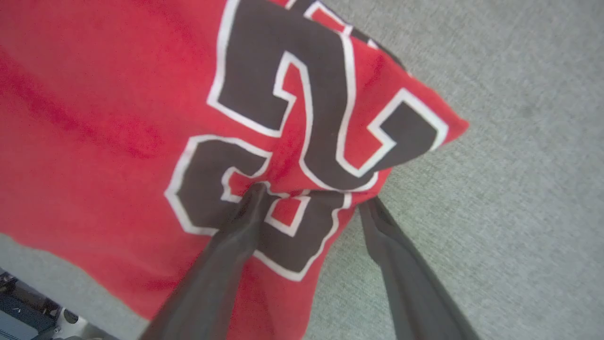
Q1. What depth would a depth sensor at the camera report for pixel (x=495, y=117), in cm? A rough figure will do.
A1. 8 centimetres.

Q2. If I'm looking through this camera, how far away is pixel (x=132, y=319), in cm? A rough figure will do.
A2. 10 centimetres.

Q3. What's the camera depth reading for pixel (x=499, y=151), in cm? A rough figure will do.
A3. 9 centimetres.

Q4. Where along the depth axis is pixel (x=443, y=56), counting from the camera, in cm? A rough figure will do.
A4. 8 centimetres.

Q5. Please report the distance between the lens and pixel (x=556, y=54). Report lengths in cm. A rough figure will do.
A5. 8 centimetres.

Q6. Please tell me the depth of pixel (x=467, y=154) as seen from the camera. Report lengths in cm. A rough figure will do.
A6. 9 centimetres.

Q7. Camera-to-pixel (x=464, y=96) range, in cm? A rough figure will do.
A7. 8 centimetres.

